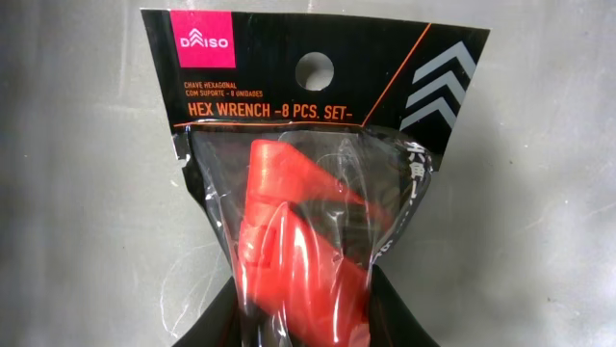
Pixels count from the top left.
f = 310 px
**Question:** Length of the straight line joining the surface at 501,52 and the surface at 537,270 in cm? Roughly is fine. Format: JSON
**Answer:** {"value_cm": 7}

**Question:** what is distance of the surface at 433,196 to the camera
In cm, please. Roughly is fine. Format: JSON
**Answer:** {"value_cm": 10}

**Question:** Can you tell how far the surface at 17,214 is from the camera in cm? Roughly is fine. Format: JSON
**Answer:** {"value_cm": 10}

